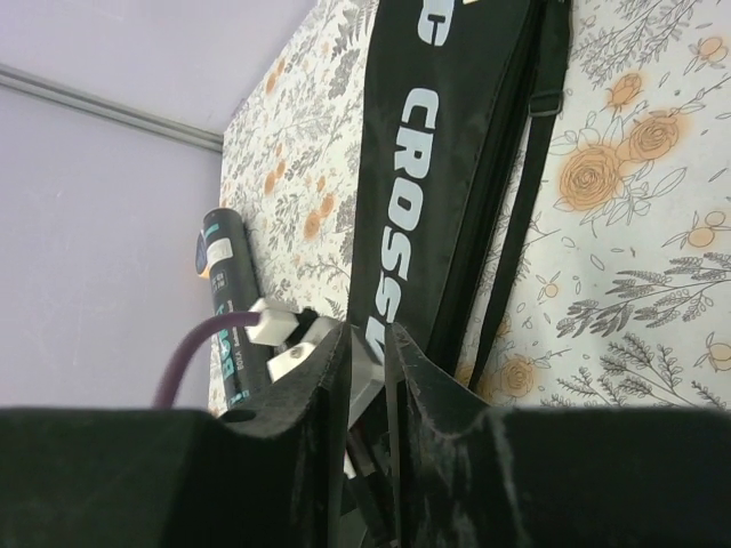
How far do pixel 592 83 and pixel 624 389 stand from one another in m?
0.198

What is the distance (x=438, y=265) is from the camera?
14.06 inches

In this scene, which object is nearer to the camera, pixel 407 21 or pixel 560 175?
pixel 560 175

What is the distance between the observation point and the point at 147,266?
2.809 feet

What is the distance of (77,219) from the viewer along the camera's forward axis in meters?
0.805

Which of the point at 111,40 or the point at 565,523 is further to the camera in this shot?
the point at 111,40

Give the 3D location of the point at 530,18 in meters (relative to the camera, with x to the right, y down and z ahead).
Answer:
(0.117, -0.189, 0.321)

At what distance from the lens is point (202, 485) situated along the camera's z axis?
3.1 centimetres

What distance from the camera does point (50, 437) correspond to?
0.108ft

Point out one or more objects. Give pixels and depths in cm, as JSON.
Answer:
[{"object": "tube", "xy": [229, 285], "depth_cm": 64.9}]

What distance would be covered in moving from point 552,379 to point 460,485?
274 mm

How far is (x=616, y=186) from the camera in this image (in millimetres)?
273

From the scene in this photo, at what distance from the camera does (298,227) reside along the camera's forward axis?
0.613m

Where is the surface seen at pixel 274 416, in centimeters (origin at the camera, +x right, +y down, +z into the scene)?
(-1.6, 2.3, 7.5)

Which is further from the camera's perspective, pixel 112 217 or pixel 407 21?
pixel 112 217

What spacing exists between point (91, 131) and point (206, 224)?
35.0 centimetres

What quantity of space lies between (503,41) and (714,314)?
242 mm

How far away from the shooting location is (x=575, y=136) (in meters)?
0.300
